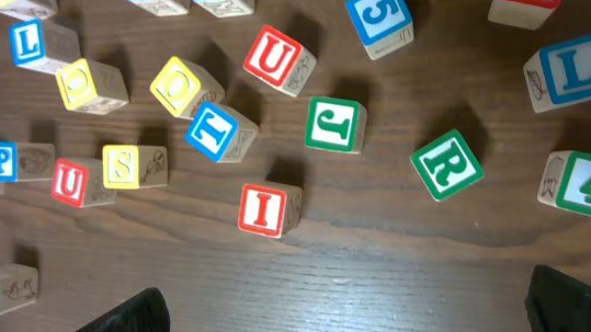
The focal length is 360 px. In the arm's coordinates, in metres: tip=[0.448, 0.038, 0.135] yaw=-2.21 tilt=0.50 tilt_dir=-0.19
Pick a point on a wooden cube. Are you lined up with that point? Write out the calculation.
Wooden cube: pixel (281, 63)
Going straight down, the gripper lands at: (386, 233)
Gap right in the picture ≈ -0.060 m
Gap up in the picture ≈ 0.105 m
Picture right, in the arm's axes = (cos(yaw), sin(yaw)) = (cos(-2.21), sin(-2.21)) = (-0.597, -0.803)
Picture up, in the arm's axes = (-sin(yaw), cos(yaw)) = (0.803, -0.597)
Move = gap right × picture right + gap up × picture up = -0.060 × (-0.597, -0.803) + 0.105 × (0.803, -0.597) = (0.120, -0.015) m
New position = tip + move = (0.448, 0.038) + (0.120, -0.015) = (0.568, 0.023) m
Length of the move = √(0.120² + (-0.015)²) = 0.121 m
Lined up (within 0.02 m)? 0.121 ≥ 0.02, so no
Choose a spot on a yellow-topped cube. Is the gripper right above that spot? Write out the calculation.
Yellow-topped cube: pixel (183, 86)
Going straight down, the gripper lands at: (386, 233)
Gap right in the picture ≈ -0.127 m
Gap up in the picture ≈ 0.096 m
Picture right, in the arm's axes = (cos(yaw), sin(yaw)) = (cos(-2.21), sin(-2.21)) = (-0.597, -0.803)
Picture up, in the arm's axes = (-sin(yaw), cos(yaw)) = (0.803, -0.597)
Move = gap right × picture right + gap up × picture up = -0.127 × (-0.597, -0.803) + 0.096 × (0.803, -0.597) = (0.153, 0.045) m
New position = tip + move = (0.448, 0.038) + (0.153, 0.045) = (0.601, 0.083) m
Length of the move = √(0.153² + 0.045²) = 0.159 m
Lined up (within 0.02 m)? 0.159 ≥ 0.02, so no
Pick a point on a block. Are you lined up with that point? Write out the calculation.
Block: pixel (569, 70)
Going straight down, the gripper lands at: (386, 233)
Gap right in the picture ≈ 0.096 m
Gap up in the picture ≈ 0.091 m
Picture right, in the arm's axes = (cos(yaw), sin(yaw)) = (cos(-2.21), sin(-2.21)) = (-0.597, -0.803)
Picture up, in the arm's axes = (-sin(yaw), cos(yaw)) = (0.803, -0.597)
Move = gap right × picture right + gap up × picture up = 0.096 × (-0.597, -0.803) + 0.091 × (0.803, -0.597) = (0.016, -0.131) m
New position = tip + move = (0.448, 0.038) + (0.016, -0.131) = (0.464, -0.093) m
Length of the move = √(0.016² + (-0.131)²) = 0.132 m
Lined up (within 0.02 m)? 0.132 ≥ 0.02, so no
